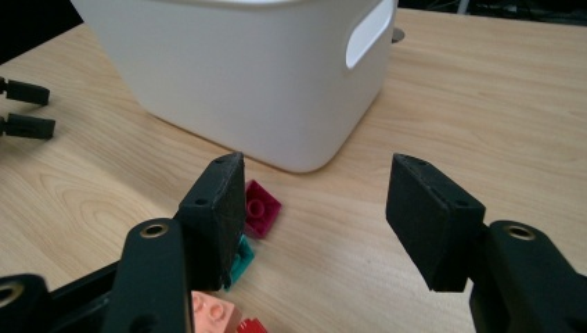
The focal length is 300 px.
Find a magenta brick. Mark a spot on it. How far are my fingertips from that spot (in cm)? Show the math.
Where the fingertips would meet: pixel (316, 183), depth ≈ 11.2 cm
Magenta brick: pixel (259, 207), depth ≈ 22.7 cm
Forward = object depth - fingertip depth = 22.7 - 11.2 = 11.5 cm
Right of the fingertips ≈ -3.4 cm
Down from the fingertips ≈ 2.4 cm
Distance = sqrt(forward^2 + right^2 + down^2) = sqrt(11.5^2 + (-3.4)^2 + 2.4^2) = 12.2 cm
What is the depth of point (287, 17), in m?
0.15
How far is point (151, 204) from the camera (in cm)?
26.4
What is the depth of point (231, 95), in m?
0.21
